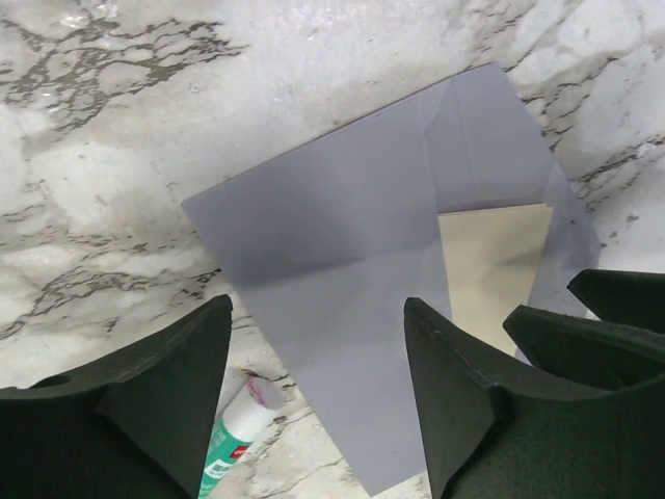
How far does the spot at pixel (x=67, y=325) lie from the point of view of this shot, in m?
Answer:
about 0.156 m
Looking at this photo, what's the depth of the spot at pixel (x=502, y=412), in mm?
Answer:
about 63 mm
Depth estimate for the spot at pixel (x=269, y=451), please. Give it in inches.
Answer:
about 8.6 in
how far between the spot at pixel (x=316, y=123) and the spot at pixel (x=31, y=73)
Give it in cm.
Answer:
about 8.7 cm
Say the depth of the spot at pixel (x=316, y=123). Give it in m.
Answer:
about 0.146 m
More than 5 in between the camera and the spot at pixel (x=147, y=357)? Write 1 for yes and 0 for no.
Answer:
0
